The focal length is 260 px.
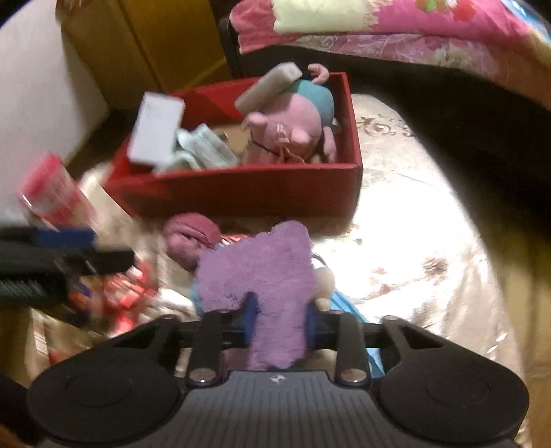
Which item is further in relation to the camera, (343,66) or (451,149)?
(451,149)

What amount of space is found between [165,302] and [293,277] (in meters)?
0.163

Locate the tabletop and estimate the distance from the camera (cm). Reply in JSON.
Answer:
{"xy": [413, 241], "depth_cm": 22.1}

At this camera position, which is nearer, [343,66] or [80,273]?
[80,273]

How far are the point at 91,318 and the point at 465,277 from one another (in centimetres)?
40.4

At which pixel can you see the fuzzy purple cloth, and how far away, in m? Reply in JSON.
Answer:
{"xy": [261, 272], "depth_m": 0.139}

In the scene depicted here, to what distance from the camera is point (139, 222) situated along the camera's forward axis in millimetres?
293

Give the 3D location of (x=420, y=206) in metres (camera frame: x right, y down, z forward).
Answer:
(0.148, -0.034, 0.235)

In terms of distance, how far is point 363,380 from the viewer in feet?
0.178

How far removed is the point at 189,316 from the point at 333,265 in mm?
142

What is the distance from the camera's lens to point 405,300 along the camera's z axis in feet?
0.648

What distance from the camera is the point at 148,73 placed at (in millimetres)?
609

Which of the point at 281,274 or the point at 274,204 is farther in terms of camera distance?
the point at 274,204

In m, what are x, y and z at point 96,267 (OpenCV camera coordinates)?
(-0.103, 0.016, 0.119)

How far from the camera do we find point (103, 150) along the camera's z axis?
0.910 m

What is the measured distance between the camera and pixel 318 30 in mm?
316

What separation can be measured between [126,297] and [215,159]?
0.593 feet

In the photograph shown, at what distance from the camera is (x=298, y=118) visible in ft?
0.700

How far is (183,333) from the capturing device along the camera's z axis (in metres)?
0.085
